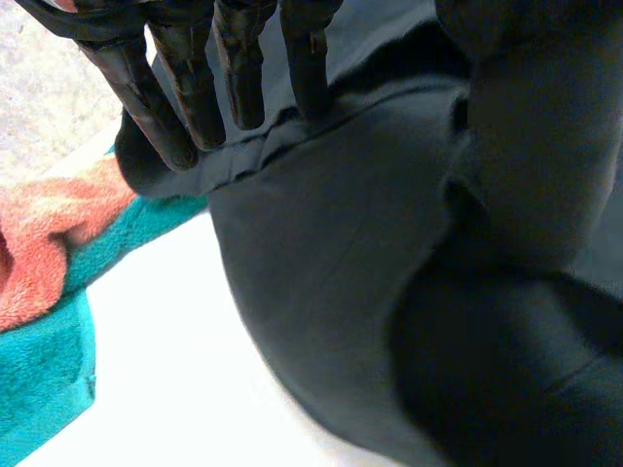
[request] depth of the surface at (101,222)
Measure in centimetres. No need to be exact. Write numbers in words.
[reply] Twenty-nine centimetres
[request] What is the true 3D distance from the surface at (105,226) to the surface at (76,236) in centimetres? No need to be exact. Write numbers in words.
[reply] Two centimetres
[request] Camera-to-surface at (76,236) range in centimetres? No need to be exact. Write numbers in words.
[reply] Twenty-eight centimetres
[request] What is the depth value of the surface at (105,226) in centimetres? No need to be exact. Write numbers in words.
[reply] Twenty-nine centimetres
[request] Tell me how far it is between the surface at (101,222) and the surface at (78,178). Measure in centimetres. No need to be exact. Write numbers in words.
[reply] Six centimetres
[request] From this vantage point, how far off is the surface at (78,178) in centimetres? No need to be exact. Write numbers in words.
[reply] Thirty-two centimetres
